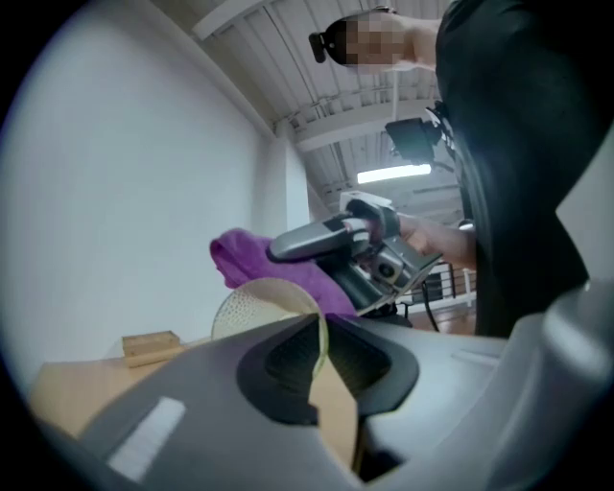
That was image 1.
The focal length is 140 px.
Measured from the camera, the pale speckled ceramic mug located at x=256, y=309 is 5 inches away.
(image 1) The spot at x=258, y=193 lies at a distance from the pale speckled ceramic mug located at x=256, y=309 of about 47 inches.
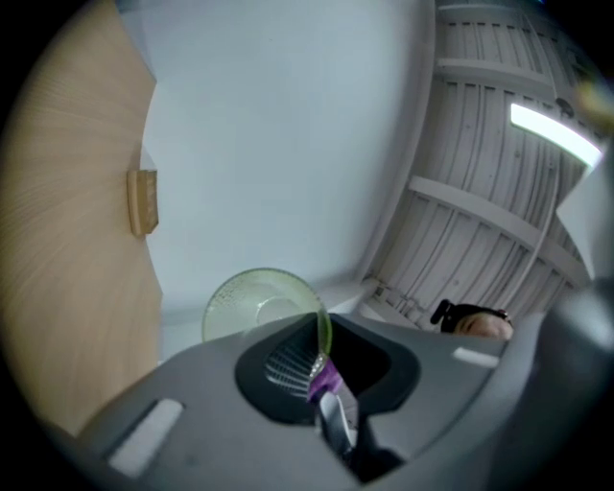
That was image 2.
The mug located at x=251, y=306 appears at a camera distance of 5 inches.
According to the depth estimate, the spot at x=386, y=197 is 50 inches from the camera.
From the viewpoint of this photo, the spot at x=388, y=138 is 36 inches away.
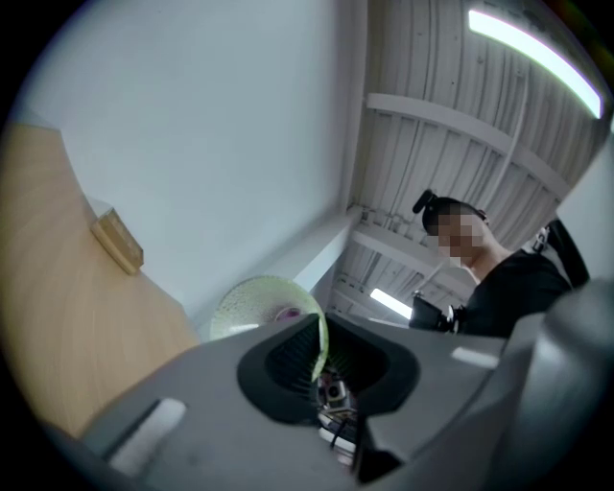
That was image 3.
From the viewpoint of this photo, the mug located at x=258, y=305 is 5 inches away.
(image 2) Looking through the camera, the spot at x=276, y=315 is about 5 inches away.
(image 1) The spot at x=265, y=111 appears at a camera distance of 46 inches.
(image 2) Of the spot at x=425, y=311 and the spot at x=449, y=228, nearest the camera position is the spot at x=449, y=228.
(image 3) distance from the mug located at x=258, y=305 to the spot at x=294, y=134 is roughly 38 inches
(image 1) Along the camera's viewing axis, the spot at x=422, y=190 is 102 inches out.
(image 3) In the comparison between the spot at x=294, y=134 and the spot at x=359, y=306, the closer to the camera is the spot at x=294, y=134.
